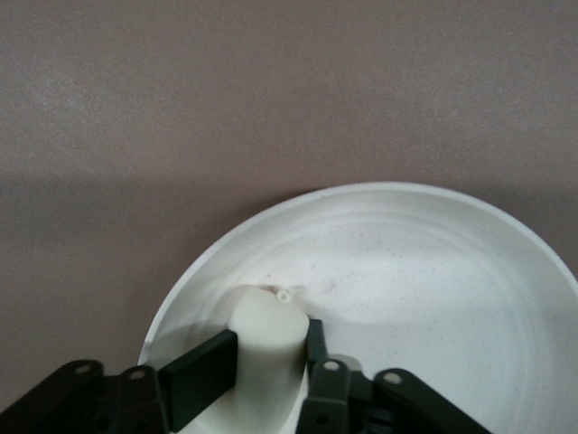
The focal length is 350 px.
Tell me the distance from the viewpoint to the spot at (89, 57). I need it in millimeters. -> The depth is 140 millimeters.
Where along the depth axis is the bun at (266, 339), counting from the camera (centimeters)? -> The camera is 13.3 centimeters from the bun at (266, 339).
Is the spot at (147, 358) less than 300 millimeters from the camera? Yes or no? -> Yes.
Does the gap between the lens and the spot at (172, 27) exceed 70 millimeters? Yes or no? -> Yes.
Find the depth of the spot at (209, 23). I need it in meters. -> It's roughly 0.140 meters from the lens.
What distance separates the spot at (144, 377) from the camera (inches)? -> That's 4.3 inches.
